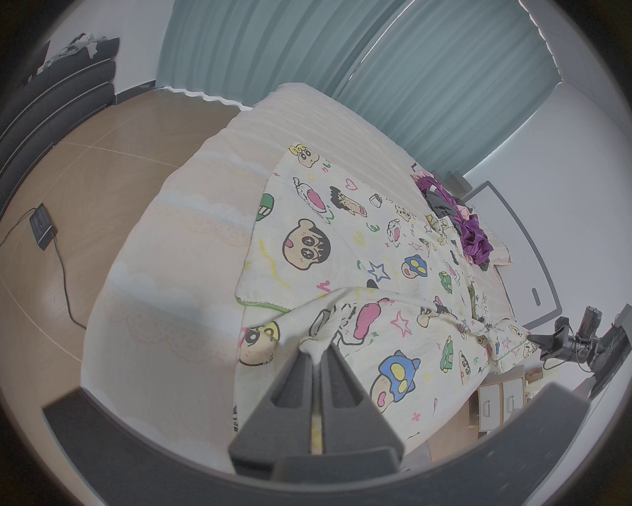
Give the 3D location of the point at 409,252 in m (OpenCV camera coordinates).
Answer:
(0.143, 0.000, 0.237)

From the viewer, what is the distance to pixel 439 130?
118.2 centimetres

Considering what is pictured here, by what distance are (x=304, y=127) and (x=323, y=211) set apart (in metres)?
0.26

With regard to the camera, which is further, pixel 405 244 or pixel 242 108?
pixel 242 108

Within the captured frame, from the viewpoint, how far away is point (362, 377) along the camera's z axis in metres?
0.09

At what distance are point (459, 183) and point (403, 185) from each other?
1889 mm

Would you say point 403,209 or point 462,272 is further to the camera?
point 462,272

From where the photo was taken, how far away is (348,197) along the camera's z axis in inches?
9.15

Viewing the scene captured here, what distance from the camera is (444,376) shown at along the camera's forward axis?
0.428 feet

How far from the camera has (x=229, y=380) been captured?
0.07m

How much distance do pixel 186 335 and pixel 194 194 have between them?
112 mm

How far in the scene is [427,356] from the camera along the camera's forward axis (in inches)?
4.89

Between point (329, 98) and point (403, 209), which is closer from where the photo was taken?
point (403, 209)

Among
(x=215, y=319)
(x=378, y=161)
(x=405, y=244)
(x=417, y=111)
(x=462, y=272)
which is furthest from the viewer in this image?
(x=417, y=111)

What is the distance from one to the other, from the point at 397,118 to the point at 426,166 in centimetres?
68.6

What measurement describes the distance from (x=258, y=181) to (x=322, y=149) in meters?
0.19

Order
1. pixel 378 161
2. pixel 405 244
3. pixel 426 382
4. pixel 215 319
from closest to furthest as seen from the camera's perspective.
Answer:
pixel 215 319
pixel 426 382
pixel 405 244
pixel 378 161

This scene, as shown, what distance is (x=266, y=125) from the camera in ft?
0.81

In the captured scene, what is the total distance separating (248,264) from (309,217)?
7.6 cm

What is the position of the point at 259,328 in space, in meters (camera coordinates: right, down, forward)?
(-0.033, 0.045, 0.093)

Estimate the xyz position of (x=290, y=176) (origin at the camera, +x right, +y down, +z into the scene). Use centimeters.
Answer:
(-2.8, -8.8, 18.6)

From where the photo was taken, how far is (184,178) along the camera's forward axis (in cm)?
13.1

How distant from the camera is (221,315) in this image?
8.8cm
